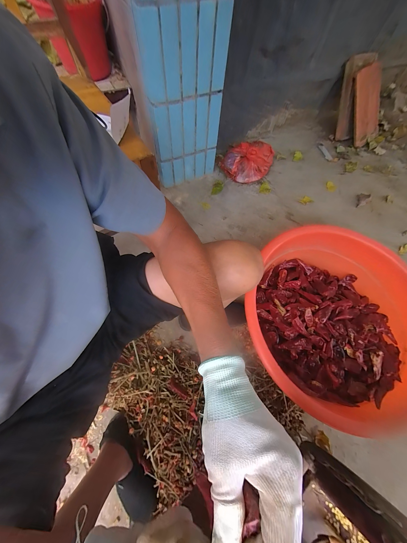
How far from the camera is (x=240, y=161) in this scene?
92.3 cm

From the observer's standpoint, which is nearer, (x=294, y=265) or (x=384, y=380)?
(x=384, y=380)

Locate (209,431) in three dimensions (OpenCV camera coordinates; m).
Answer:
(0.005, 0.133, 0.158)

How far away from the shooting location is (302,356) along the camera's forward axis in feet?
1.81

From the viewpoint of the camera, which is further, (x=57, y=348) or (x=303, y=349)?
(x=303, y=349)

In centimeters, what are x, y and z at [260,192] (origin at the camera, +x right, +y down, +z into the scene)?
(28.2, -39.0, 93.9)

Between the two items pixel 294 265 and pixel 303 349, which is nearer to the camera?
pixel 303 349

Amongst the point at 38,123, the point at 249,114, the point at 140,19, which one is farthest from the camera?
the point at 249,114

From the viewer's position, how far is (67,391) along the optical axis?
340 millimetres

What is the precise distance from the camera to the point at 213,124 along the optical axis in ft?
2.53

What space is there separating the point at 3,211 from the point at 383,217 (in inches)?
49.18

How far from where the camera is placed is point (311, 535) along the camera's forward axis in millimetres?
238

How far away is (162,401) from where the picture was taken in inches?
21.57

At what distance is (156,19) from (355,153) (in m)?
1.06

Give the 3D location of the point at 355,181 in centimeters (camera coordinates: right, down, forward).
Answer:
(75.7, -44.7, 94.5)

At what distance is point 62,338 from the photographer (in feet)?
0.90

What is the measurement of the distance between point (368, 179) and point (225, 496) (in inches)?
51.64

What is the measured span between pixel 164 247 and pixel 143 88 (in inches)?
29.70

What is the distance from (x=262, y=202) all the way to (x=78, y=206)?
88.7 cm

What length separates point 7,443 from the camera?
0.28 meters

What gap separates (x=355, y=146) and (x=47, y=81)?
137.4 cm

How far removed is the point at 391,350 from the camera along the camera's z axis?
0.60m

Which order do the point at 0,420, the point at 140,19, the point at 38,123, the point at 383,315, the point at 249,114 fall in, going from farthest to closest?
the point at 249,114, the point at 383,315, the point at 140,19, the point at 0,420, the point at 38,123
